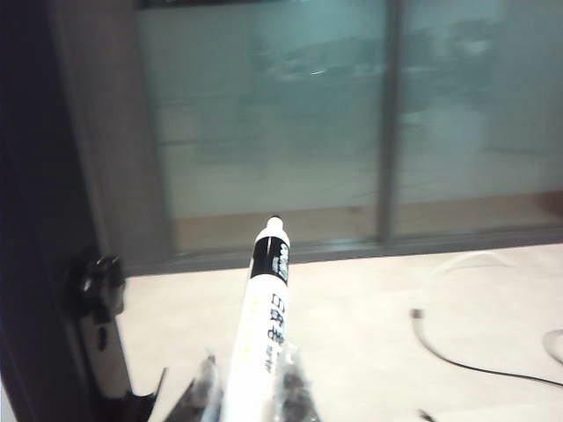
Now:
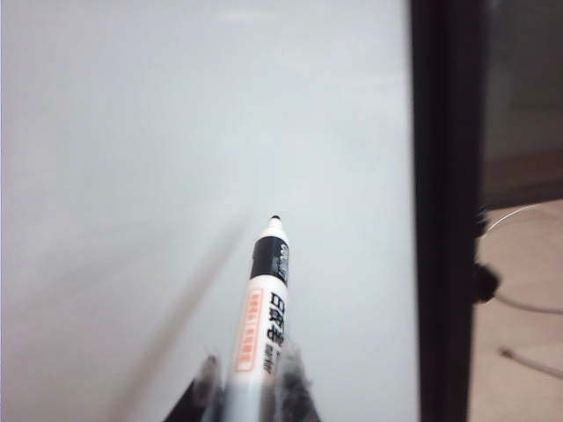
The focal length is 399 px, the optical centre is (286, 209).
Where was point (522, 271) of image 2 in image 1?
[460, 323]
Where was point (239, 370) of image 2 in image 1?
moved
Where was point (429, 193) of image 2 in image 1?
out of view
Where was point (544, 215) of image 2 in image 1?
[491, 265]
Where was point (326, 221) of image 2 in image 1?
out of view
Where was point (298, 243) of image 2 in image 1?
out of view
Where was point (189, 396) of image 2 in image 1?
on the gripper
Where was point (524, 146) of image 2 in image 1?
[475, 192]
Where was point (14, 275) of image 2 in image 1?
out of view
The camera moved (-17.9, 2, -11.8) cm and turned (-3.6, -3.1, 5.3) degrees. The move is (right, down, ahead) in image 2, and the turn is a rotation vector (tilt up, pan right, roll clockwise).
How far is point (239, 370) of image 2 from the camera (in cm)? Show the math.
Match in image 1: it moved, so can't triangulate
Depth by eye ≈ 10.0 cm
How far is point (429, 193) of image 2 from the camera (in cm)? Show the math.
Match in image 1: out of view, so can't triangulate
Depth by eye ≈ 24.1 cm
